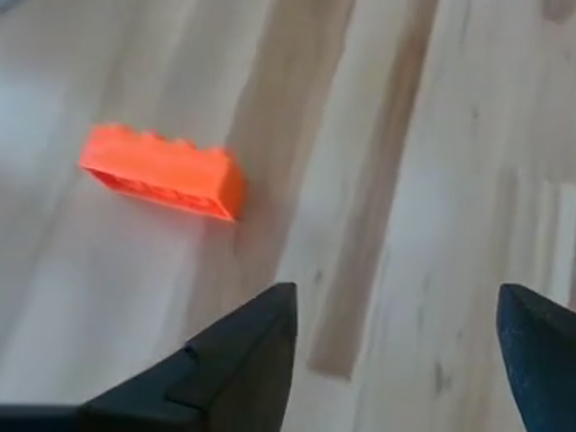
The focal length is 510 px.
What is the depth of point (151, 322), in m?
0.225
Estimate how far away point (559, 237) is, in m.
0.239
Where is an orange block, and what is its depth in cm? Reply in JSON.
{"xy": [160, 172], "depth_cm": 21.4}
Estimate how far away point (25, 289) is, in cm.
23.0
